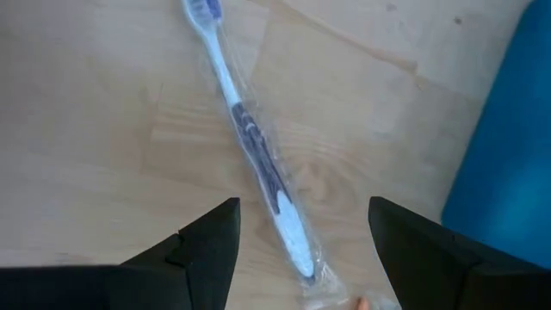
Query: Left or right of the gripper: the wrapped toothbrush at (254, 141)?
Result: left
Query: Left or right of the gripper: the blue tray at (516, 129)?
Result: right
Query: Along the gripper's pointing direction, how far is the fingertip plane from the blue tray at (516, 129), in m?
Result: 0.061 m
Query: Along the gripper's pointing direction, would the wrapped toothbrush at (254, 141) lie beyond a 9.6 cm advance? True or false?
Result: false
